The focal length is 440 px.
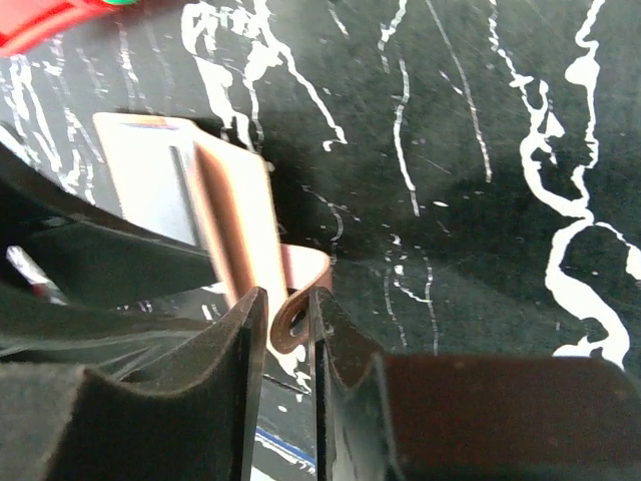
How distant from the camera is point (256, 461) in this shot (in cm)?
35.8

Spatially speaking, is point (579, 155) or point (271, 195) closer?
point (579, 155)

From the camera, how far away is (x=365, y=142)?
0.531ft

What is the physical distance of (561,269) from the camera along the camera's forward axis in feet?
0.462

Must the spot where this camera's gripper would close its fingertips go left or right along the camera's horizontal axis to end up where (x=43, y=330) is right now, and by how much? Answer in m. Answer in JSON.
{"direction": "left", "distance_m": 0.072}

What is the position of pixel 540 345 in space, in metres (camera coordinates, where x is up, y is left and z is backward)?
(-0.038, -0.079, -0.157)

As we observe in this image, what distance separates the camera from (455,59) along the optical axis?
5.16 inches

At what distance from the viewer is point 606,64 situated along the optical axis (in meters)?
0.111

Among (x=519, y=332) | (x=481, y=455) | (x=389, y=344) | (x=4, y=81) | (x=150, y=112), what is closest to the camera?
(x=481, y=455)

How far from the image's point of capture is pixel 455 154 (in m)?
0.144

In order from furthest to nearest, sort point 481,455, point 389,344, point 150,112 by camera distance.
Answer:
point 150,112 > point 389,344 > point 481,455

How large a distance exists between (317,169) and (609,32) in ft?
0.343

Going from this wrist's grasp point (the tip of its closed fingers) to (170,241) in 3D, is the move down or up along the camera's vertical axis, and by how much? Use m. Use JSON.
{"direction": "up", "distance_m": 0.019}

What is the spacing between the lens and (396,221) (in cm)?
17.0

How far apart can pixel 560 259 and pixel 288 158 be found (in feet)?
0.360

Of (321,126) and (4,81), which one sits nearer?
(321,126)

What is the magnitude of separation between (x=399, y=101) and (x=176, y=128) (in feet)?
0.384

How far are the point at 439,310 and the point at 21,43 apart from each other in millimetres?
237

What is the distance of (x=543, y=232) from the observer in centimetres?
13.9

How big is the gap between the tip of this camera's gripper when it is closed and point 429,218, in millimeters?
60

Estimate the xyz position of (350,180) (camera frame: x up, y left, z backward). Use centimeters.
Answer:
(2.4, -1.2, -17.4)

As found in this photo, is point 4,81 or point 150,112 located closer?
point 150,112

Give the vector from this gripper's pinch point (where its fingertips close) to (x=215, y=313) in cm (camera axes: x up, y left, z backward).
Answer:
(-2.9, 5.8, -13.8)

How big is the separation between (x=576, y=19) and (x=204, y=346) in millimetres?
120

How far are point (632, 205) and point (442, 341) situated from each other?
0.289ft

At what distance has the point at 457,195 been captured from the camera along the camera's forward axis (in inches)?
5.91

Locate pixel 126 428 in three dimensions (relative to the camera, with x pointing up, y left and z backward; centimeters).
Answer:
(-2.0, 2.1, -4.6)
